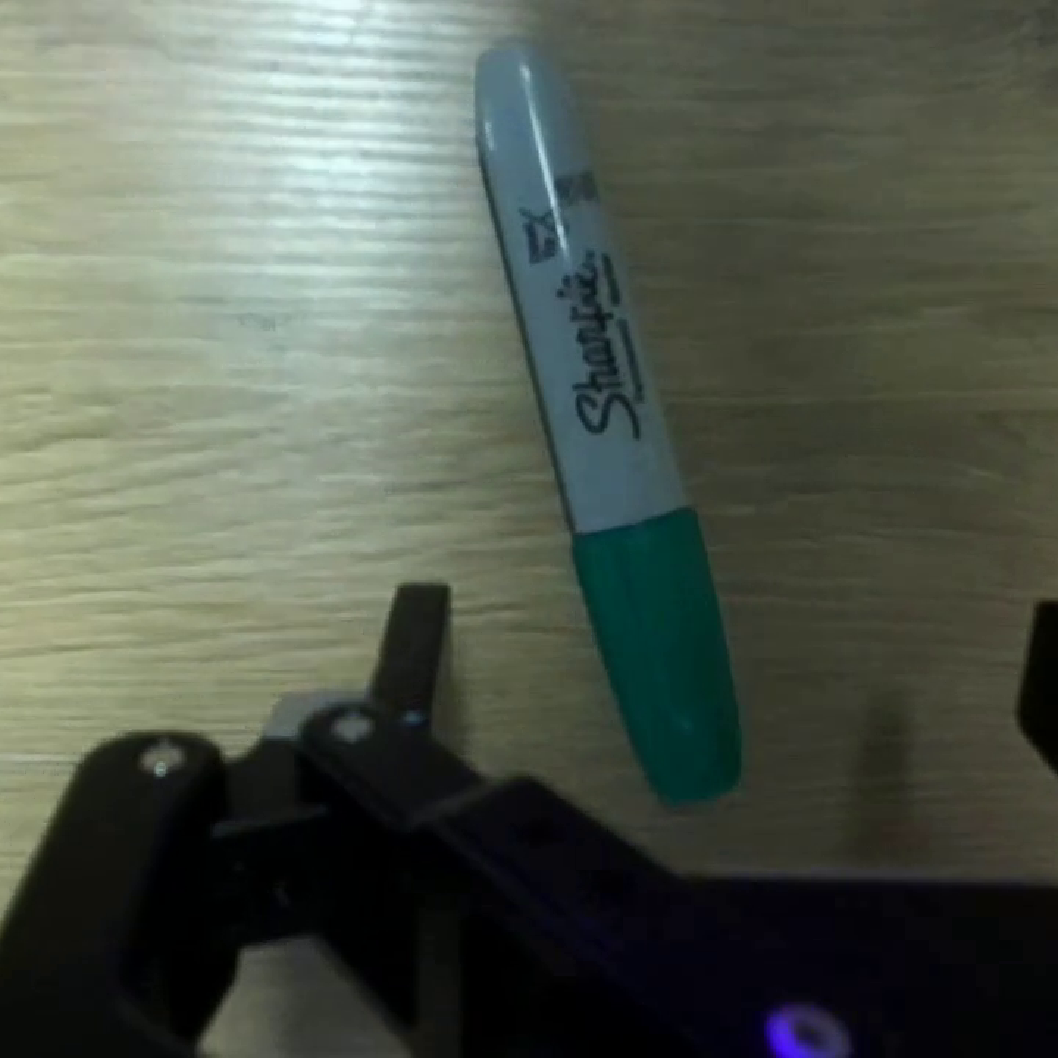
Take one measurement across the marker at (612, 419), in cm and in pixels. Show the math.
Actual size ~ 2.1 cm
Opposite edges: (545, 436), (661, 408)
Apparent size = sqrt((661 - 545)**2 + (436 - 408)**2) = 119 px
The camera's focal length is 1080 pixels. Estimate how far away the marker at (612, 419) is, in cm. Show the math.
Depth = focal length * actual size / apparent size = 1080 * 2.1 / 119 = 19.1 cm
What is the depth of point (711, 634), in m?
0.192
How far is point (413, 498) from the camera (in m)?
0.199
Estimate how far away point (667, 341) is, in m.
0.201
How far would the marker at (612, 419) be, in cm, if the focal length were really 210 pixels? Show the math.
Depth = focal length * actual size / apparent size = 210 * 2.1 / 119 = 3.7 cm
